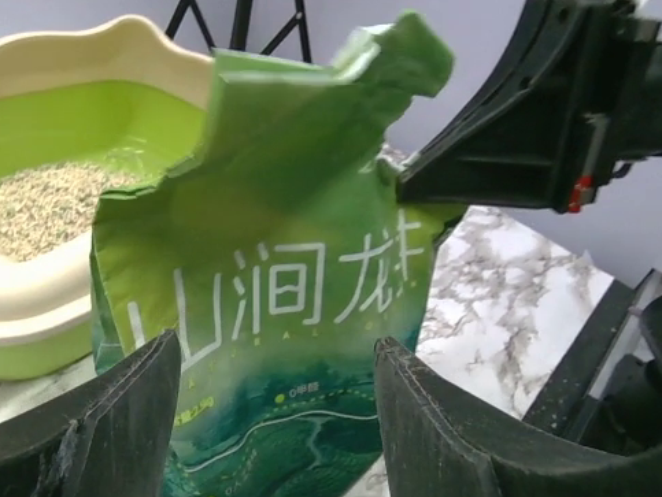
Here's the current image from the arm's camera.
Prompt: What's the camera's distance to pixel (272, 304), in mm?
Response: 223 mm

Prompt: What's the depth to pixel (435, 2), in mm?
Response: 761 mm

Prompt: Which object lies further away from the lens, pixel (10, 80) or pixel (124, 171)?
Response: pixel (124, 171)

